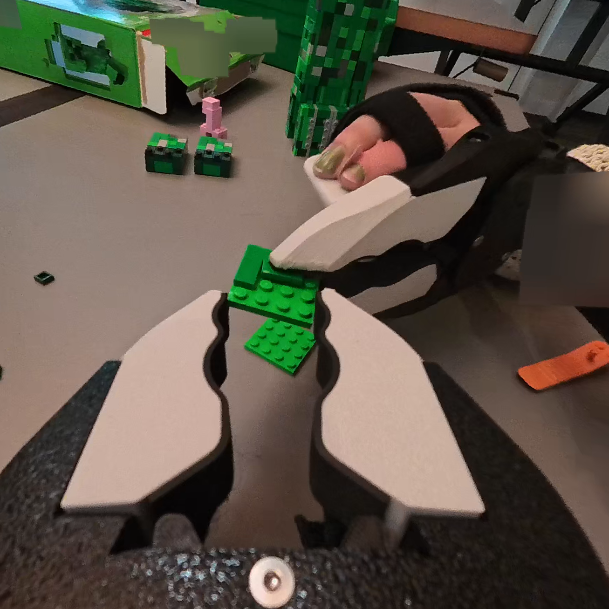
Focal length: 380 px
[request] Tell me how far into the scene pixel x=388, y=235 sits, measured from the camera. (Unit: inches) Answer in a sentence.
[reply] The camera is separated from pixel x=388, y=235 by 6.0 inches.
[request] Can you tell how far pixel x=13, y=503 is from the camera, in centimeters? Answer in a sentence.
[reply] From the lens, pixel x=13, y=503 is about 5.6 centimeters away.
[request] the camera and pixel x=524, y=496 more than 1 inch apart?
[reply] yes
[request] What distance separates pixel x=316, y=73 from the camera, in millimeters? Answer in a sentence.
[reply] The camera is separated from pixel x=316, y=73 by 375 millimeters.
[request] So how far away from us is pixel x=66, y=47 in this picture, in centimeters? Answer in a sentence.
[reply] Along the camera's viewing axis, pixel x=66, y=47 is 40.2 centimeters out.
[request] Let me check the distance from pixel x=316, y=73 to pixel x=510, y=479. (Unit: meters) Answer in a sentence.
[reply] Measured point to point, pixel x=316, y=73 and pixel x=510, y=479 are 0.397 meters apart.
